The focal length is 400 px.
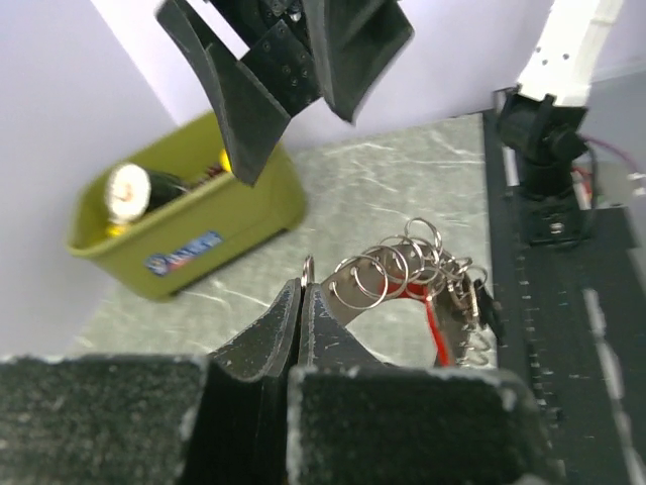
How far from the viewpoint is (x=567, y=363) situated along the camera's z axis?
1.290 feet

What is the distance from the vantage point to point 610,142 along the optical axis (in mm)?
561

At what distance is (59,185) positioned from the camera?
2.326ft

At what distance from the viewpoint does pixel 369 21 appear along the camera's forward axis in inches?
7.74

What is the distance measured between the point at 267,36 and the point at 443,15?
1.853ft

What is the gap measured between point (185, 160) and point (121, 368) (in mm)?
823

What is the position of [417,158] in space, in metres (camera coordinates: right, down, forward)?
(0.171, -0.155, 0.707)

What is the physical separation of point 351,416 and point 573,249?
53.4 centimetres

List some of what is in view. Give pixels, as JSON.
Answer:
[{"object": "red-headed key", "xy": [432, 313]}, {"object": "large grey coiled metal keyring", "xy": [399, 265]}, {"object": "black-headed key", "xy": [487, 308]}]

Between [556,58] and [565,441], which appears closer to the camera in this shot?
[565,441]

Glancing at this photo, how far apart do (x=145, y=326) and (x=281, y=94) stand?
21.58 inches

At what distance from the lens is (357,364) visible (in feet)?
0.252

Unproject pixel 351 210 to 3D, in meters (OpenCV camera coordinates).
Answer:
(0.051, -0.059, 0.676)

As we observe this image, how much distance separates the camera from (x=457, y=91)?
76.3cm

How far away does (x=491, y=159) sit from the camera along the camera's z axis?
635mm

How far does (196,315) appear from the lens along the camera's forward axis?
64.2cm

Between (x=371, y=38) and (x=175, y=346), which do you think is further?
(x=175, y=346)

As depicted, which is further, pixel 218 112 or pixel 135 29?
pixel 135 29
